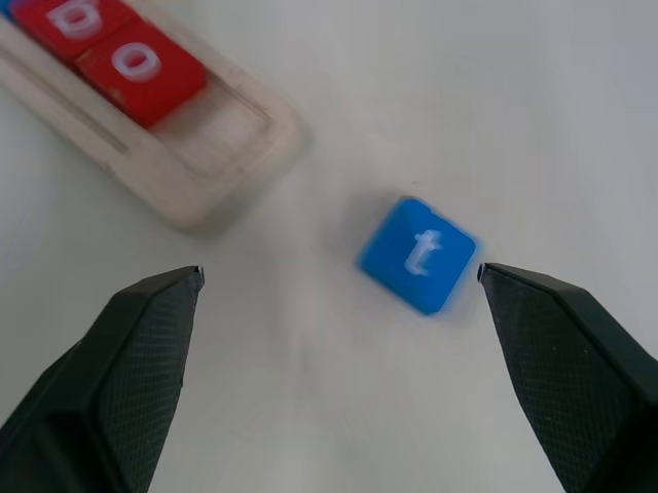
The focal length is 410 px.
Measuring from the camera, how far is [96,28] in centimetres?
16.6

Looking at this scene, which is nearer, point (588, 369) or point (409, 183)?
point (588, 369)

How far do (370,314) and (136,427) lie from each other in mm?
100

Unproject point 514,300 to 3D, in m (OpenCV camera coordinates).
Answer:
(0.042, 0.012, 0.088)

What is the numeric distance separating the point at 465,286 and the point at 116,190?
140 mm

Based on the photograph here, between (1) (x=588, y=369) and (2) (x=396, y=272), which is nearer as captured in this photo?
(1) (x=588, y=369)

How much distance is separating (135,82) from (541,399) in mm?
174

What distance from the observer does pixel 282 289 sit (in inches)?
6.06

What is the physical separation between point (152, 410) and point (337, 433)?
8.2cm

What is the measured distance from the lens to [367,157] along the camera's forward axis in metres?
0.178

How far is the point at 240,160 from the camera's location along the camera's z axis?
16.8 centimetres

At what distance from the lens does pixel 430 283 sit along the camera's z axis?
0.491 ft

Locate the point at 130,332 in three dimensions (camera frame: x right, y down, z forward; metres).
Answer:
(-0.031, 0.014, 0.066)

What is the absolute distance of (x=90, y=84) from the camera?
163 millimetres

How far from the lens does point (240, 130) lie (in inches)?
6.76

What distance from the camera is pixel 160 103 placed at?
0.162 meters

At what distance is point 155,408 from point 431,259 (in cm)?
10.9

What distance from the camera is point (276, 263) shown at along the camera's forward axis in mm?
157

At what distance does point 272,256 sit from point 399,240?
4.9cm

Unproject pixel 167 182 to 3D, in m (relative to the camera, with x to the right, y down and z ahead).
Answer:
(-0.062, -0.026, 0.161)

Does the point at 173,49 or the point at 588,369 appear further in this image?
the point at 173,49
